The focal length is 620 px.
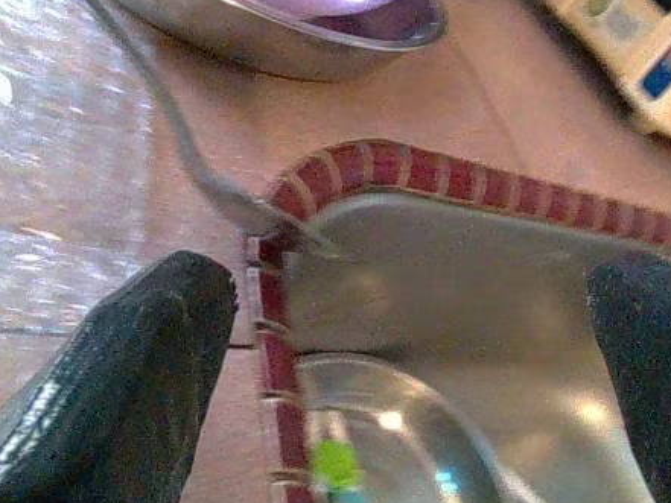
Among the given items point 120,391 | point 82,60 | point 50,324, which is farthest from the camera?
point 82,60

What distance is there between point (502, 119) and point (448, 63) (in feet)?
0.146

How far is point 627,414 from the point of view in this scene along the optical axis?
8.8 centimetres

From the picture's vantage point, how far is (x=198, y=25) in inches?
7.79

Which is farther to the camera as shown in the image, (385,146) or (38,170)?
(385,146)

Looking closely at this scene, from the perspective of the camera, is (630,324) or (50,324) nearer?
(630,324)

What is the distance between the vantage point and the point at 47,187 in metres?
0.158

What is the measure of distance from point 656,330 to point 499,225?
0.199 meters

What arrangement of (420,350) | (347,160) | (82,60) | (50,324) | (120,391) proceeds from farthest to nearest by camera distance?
1. (420,350)
2. (347,160)
3. (82,60)
4. (50,324)
5. (120,391)

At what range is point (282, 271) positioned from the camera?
0.178m

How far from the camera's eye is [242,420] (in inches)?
5.51

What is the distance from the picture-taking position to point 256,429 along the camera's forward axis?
0.460 ft

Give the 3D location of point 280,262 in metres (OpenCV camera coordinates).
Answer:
(-0.016, 0.003, 0.179)

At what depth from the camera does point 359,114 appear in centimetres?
24.8

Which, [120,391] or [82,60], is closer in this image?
[120,391]

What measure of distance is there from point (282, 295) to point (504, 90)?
220 mm

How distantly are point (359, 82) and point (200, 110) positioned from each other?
0.086 meters

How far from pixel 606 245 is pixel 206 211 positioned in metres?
0.217

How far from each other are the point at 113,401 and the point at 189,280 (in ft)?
0.089

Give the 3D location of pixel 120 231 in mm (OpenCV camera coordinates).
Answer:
(-55, -5, 159)

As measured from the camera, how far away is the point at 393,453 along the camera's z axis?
1.003 feet

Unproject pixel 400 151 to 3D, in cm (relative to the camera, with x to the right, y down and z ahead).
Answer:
(2.6, -4.1, 24.5)

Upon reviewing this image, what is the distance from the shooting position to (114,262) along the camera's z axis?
152 mm
